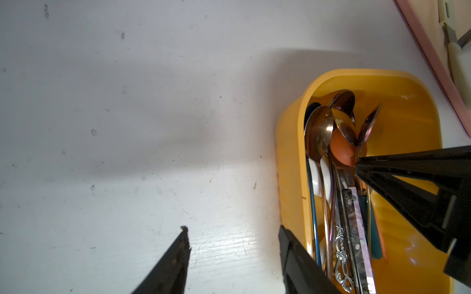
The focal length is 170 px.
Tell me the distance from the viewpoint to the spoon at pixel x=319, y=126. (in centimeters) Roughly is fine. Digits only. 17
Need the left-right offset of the spoon at pixel x=319, y=126 wrt the fingertips. (in centimeters) Roughly is fine. Digits only. Use signs: + is right. 9
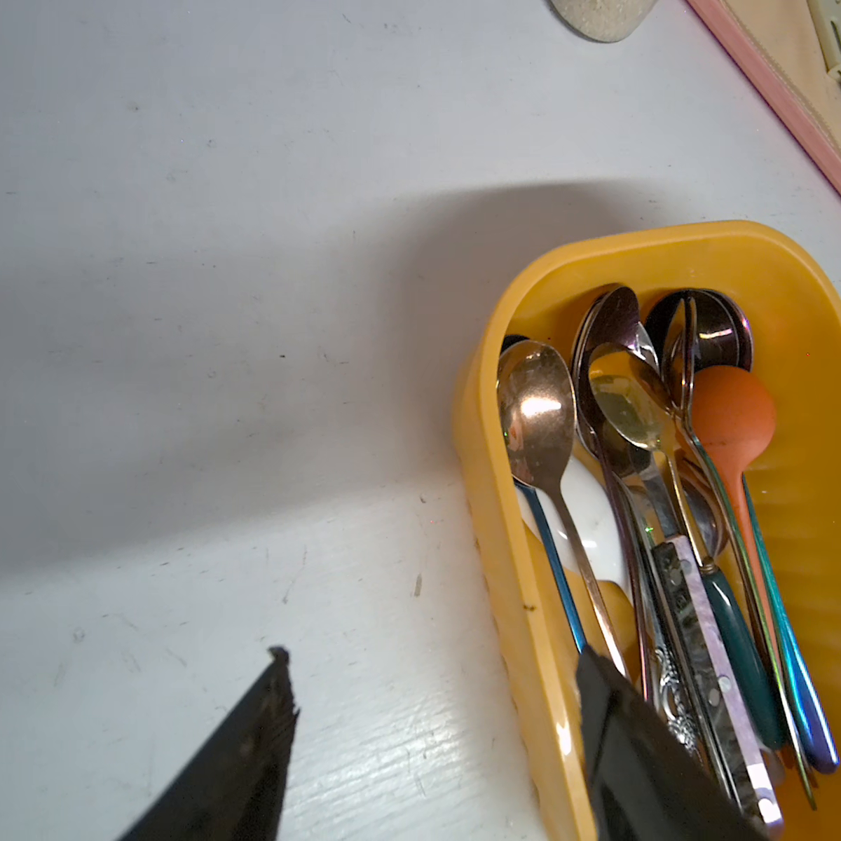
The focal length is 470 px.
Tell me the distance from the viewpoint to the green handle at pixel x=755, y=687. (in centimeters) Roughly is fine. Digits only. 20
Need the left-right offset of the green handle at pixel x=755, y=687 wrt the fingertips. (in centimeters) Roughly is fine. Digits only. Count right as positive. 14
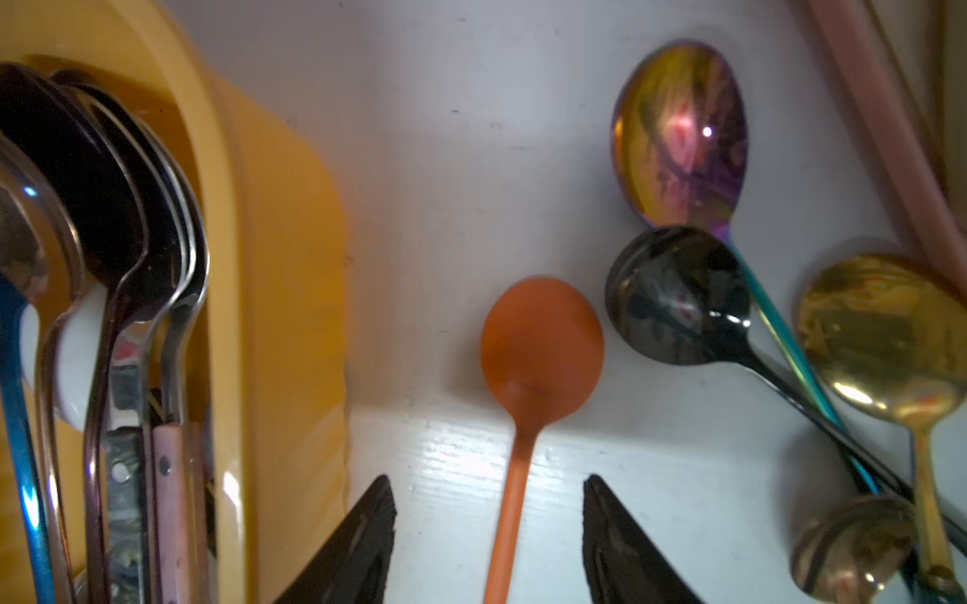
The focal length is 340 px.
Tell me the distance from the viewpoint to the orange spoon at pixel x=542, y=343. (in centimeters) Roughly is fine. Digits only. 11
Need the left-right offset of the orange spoon at pixel x=542, y=343 wrt the fingertips. (in centimeters) Roughly is fine. Digits only. Positive means right. 2
